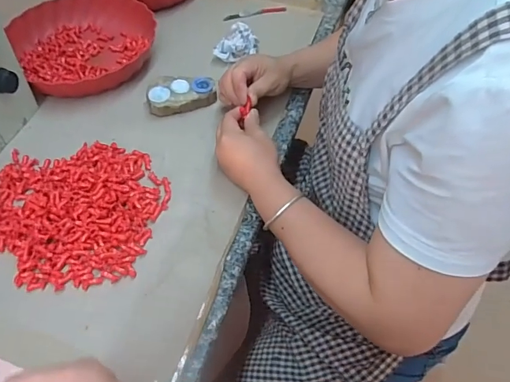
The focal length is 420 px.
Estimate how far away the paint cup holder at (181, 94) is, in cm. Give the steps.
Opposite edges: (146, 101), (216, 87)
True size ≈ 10.6 cm
Size in pixels = √((216 − 146)² + (101 − 87)²) = 71 px
Depth = focal length × true size / size in pixels = 420 × 10.6 / 71 = 62.7 cm
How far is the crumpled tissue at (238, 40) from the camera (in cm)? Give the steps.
Opposite edges: (247, 23), (219, 60)
True size ≈ 7.4 cm
Size in pixels = √((247 − 219)² + (60 − 23)²) = 46 px
Depth = focal length × true size / size in pixels = 420 × 7.4 / 46 = 67.6 cm
